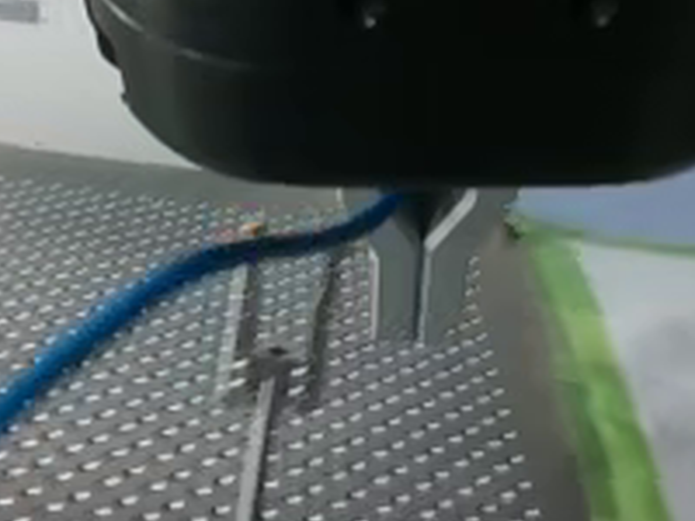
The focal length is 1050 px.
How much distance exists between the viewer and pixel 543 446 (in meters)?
0.534

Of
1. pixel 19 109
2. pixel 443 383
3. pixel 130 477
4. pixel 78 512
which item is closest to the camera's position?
pixel 78 512

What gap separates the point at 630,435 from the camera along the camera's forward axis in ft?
1.824

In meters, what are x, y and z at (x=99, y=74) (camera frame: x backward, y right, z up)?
(-1.210, -0.285, 0.213)

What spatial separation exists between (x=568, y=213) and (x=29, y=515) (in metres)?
0.543

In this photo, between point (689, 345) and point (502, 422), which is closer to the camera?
point (502, 422)

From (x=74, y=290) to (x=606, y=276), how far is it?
36.7 centimetres

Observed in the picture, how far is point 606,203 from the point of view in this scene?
87.0 cm

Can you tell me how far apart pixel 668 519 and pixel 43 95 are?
36.71 inches

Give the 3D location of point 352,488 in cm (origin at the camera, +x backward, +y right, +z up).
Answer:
(-47.9, 0.2, -10.3)

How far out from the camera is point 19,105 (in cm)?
122.3

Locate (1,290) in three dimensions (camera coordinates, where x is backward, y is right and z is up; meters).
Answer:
(-0.588, -0.193, -0.016)

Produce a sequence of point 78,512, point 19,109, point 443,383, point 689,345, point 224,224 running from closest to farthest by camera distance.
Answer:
1. point 78,512
2. point 443,383
3. point 689,345
4. point 224,224
5. point 19,109

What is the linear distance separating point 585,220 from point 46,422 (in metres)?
0.501

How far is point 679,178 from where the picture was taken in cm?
90.0

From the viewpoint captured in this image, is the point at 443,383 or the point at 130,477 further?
the point at 443,383

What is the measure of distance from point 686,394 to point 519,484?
0.530 ft

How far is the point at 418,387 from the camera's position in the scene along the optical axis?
0.565m

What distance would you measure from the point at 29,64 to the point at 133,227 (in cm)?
59.3

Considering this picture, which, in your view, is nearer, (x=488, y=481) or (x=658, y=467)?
(x=488, y=481)

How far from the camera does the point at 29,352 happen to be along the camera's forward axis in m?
0.538

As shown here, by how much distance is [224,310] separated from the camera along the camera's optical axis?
1.994 feet

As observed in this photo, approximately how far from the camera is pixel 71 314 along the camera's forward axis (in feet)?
1.894
